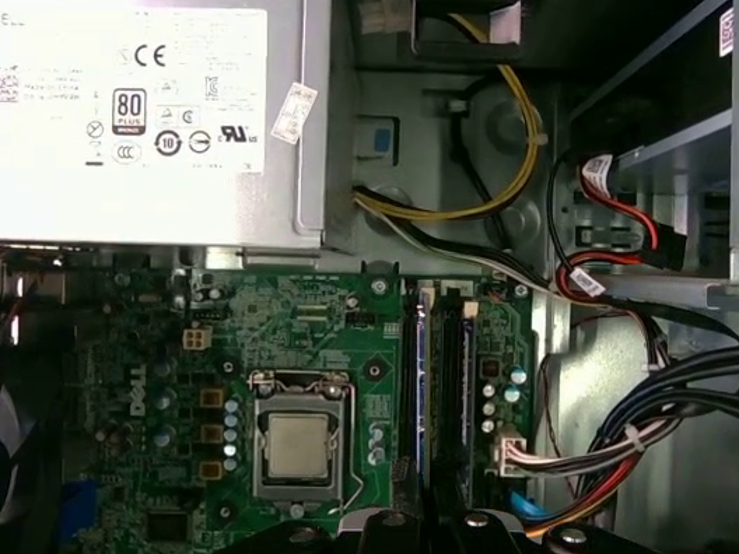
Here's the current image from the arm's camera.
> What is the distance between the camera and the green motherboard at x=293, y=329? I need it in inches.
11
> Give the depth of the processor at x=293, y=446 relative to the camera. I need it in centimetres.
28
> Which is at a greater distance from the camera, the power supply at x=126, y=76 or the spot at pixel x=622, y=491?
spot at pixel x=622, y=491
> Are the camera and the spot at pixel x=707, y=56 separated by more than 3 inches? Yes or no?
Yes
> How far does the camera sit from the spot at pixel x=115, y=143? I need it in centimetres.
14
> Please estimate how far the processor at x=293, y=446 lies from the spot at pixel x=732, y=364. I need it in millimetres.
200
